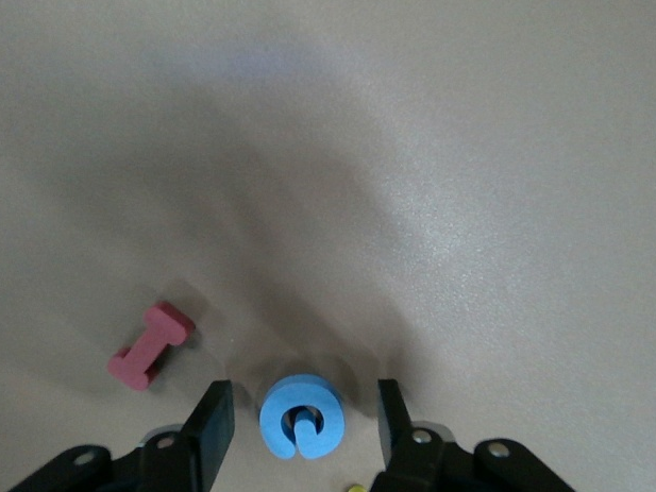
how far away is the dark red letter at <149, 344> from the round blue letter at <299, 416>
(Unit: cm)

about 6.0 cm

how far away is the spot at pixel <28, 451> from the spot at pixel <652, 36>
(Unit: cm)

about 26.8 cm

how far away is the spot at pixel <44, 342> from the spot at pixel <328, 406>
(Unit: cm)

about 10.7 cm

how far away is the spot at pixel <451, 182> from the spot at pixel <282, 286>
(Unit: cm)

about 7.0 cm

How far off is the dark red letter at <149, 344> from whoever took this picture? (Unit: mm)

about 144 mm

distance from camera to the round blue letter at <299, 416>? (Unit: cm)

about 15.1 cm

